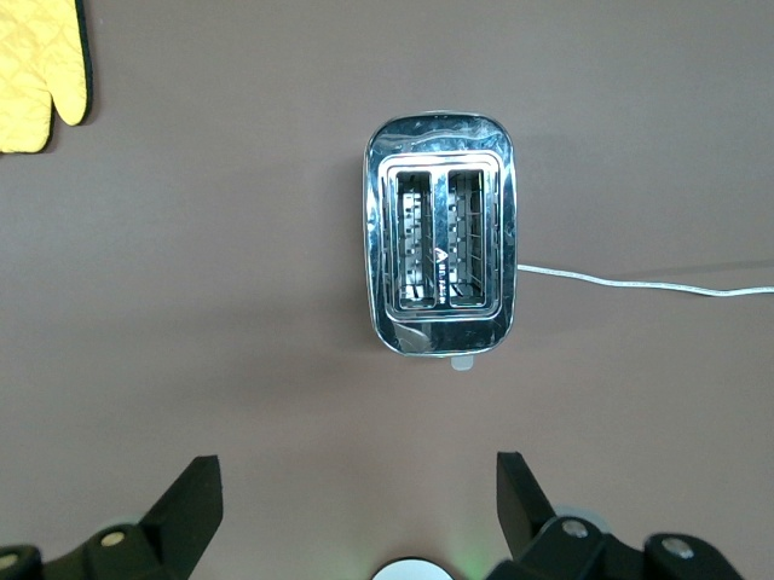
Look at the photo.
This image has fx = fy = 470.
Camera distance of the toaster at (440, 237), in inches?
19.0 in

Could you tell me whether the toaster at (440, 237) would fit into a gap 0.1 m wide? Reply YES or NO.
NO

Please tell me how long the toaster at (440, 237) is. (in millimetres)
247 mm

